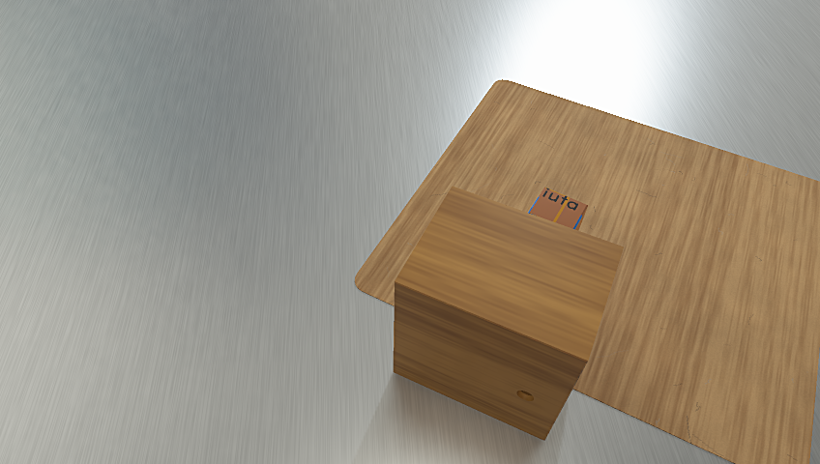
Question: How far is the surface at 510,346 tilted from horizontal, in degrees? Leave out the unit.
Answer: 90

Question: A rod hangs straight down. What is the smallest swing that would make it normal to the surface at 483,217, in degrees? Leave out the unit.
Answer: 0

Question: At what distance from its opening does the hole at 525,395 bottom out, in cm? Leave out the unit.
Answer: 0.3

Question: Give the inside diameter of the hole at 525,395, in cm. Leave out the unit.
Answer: 0.9

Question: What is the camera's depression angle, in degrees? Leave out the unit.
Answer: 50

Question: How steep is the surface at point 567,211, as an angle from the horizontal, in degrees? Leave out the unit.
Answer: 0

